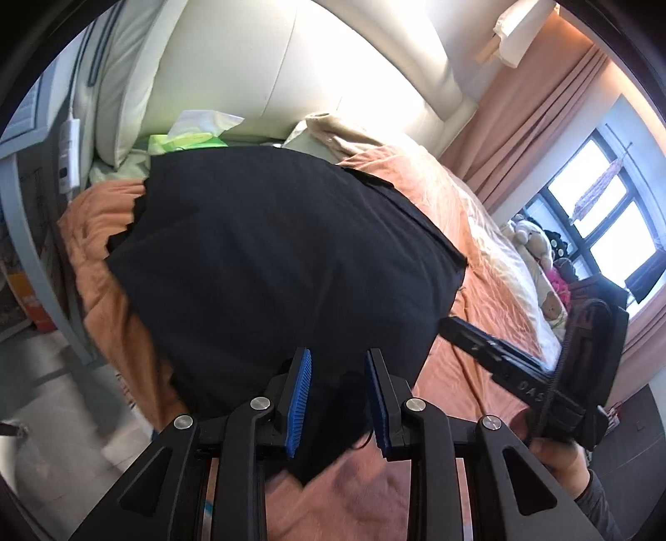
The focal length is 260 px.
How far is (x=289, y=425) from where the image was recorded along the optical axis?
6.7 centimetres

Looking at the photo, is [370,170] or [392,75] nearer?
[370,170]

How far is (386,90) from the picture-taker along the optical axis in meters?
0.608

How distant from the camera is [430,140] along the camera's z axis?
3.672 feet

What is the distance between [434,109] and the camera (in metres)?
0.959

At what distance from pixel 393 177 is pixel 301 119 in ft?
0.881

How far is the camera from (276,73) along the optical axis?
1.170ft

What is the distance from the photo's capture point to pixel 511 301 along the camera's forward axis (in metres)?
0.799

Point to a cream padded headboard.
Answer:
(291, 63)

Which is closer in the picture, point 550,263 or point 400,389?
point 400,389

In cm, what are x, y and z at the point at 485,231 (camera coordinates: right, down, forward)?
(71.3, -26.7, 103.6)

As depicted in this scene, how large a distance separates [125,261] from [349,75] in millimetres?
644

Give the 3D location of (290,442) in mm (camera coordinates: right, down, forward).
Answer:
(-12, 44, 63)

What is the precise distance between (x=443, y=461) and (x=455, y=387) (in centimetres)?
40.3

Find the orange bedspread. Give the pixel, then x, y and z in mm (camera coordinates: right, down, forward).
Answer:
(479,291), at (447, 12, 700)

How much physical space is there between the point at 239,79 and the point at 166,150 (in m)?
0.196

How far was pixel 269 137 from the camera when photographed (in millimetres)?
528

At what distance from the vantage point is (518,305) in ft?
2.677

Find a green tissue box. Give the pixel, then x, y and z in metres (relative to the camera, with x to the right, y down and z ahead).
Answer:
[187,140], at (-0.218, -0.221, 0.290)

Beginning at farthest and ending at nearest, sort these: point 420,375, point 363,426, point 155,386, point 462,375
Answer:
point 462,375 > point 420,375 > point 155,386 > point 363,426
